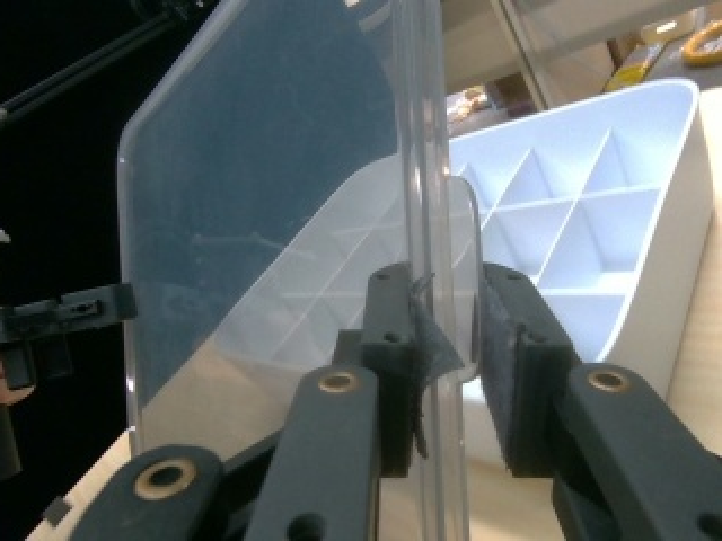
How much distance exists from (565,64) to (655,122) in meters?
1.58

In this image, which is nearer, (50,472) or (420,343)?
(420,343)

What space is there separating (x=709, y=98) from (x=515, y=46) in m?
1.34

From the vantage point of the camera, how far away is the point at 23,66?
3.809 ft

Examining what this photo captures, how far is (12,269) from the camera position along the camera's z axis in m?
1.15

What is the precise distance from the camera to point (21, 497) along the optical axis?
46.34 inches

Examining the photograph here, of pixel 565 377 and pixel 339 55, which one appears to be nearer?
pixel 565 377

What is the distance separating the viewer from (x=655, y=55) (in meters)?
1.76

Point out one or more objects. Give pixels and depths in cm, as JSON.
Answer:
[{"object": "tray", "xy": [599, 204], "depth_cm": 28.6}]

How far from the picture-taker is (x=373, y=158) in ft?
0.56

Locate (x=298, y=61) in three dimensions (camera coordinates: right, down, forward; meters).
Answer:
(-0.024, -0.083, 0.196)

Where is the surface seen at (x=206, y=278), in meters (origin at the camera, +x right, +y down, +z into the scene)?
(-0.085, 0.004, 0.279)

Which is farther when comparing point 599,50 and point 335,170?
point 599,50

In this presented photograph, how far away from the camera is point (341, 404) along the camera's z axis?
0.07 metres

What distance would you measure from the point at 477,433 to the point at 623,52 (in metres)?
2.10

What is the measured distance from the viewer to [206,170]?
270 millimetres

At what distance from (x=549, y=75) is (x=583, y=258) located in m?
1.56

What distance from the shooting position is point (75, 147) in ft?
4.01
